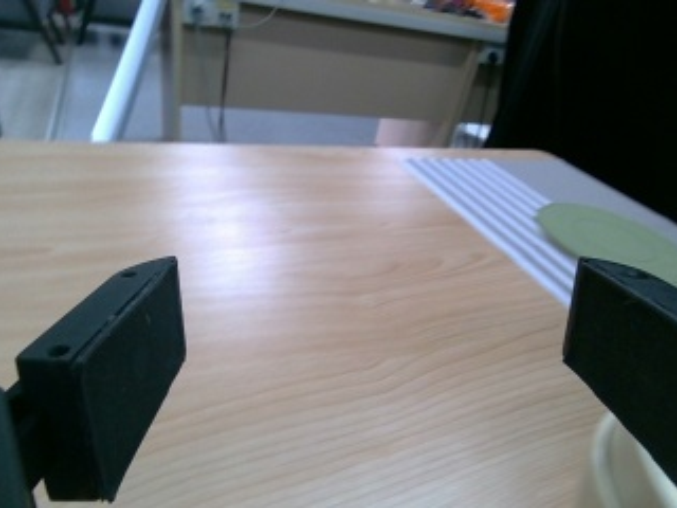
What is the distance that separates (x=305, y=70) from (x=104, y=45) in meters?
2.25

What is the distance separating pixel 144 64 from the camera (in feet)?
5.38

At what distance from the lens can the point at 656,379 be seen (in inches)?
2.86

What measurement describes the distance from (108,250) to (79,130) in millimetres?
1960

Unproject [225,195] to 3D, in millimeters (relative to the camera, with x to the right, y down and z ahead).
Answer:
(-103, -53, 420)

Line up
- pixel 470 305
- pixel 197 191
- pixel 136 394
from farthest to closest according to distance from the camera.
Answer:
1. pixel 197 191
2. pixel 470 305
3. pixel 136 394

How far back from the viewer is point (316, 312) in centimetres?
31.0

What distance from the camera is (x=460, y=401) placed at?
26.9 centimetres

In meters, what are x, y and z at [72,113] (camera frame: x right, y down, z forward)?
(-1.223, -0.648, 2.094)

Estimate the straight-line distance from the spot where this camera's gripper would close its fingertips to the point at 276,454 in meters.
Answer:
0.14

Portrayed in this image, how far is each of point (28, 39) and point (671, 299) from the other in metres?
3.76

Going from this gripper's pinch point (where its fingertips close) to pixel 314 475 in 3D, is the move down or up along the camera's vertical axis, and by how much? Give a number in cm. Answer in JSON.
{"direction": "down", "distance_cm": 9.6}

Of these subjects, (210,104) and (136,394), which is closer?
(136,394)

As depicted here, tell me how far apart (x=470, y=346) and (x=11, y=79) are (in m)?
2.81

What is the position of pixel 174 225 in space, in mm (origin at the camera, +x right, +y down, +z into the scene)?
(-131, -23, 365)

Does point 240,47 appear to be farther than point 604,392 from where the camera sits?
Yes

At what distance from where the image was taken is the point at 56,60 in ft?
8.78

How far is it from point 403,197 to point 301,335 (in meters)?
0.25

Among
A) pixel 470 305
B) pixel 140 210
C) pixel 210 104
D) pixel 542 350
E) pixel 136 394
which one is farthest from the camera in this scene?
pixel 210 104

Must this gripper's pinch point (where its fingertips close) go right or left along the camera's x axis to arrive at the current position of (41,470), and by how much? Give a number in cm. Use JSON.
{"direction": "left", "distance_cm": 5.0}

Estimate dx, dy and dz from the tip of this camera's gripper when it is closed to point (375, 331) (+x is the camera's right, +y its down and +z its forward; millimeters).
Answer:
(16, 44, 192)

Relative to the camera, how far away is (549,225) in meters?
0.49

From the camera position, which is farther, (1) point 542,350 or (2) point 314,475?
(1) point 542,350

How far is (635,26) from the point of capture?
3.733 ft

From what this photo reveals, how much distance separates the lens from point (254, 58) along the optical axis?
5.094 ft

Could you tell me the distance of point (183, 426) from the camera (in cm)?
22.1

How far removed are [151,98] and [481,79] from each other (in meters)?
1.38
